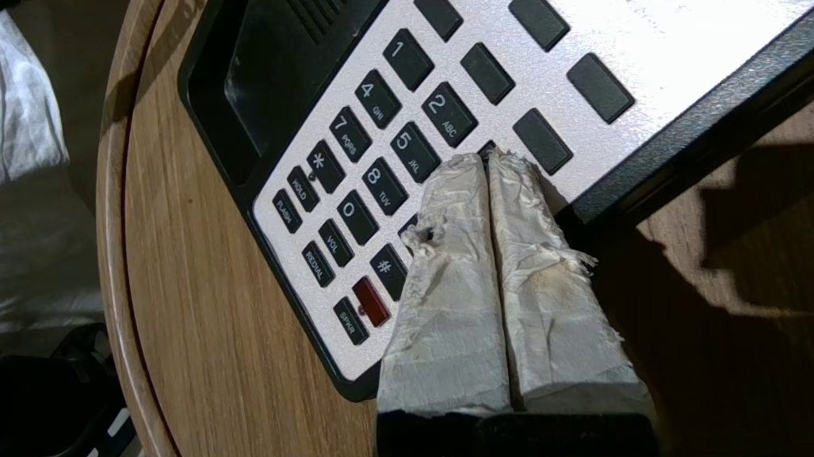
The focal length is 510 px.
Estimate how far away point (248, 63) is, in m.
0.20
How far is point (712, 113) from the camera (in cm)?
10.6
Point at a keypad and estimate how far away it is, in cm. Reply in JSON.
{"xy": [447, 112], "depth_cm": 14.2}
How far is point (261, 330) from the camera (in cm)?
24.2
